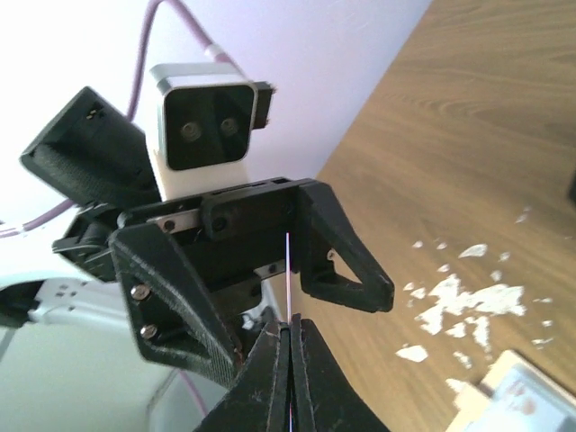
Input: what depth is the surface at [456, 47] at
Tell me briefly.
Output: Measured from the camera, the surface at [456, 47] is 52.6 cm away.
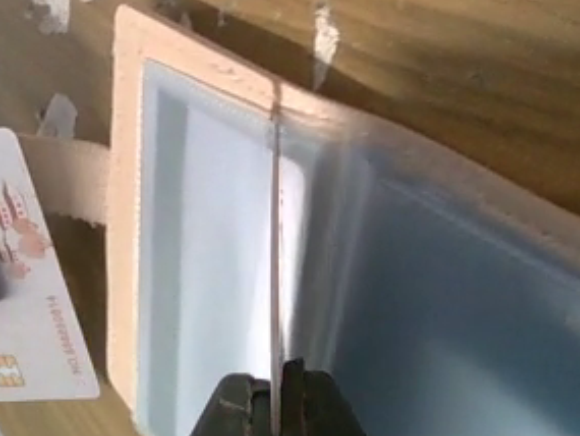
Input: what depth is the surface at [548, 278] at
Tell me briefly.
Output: Measured from the camera, the surface at [548, 278] is 9.9 cm away.
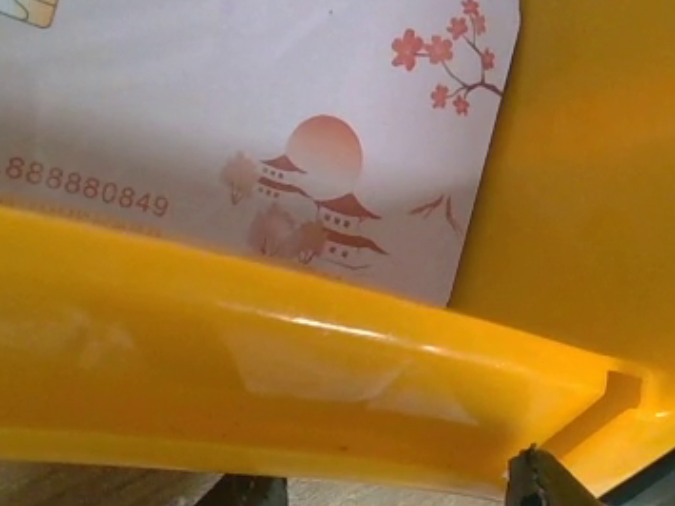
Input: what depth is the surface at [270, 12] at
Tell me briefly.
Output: Measured from the camera, the surface at [270, 12] is 10.4 cm away.
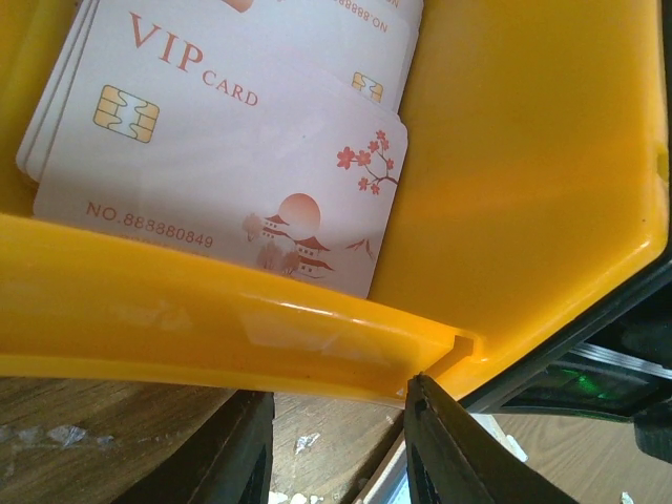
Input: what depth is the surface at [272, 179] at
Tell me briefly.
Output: Measured from the camera, the surface at [272, 179] is 10.5 cm away.
